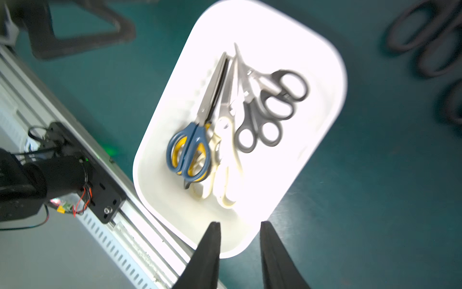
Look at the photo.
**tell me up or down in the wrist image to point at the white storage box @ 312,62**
up

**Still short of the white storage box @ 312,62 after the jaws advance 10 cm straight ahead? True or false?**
true

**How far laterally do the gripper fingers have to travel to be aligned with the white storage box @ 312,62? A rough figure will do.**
right: 9 cm

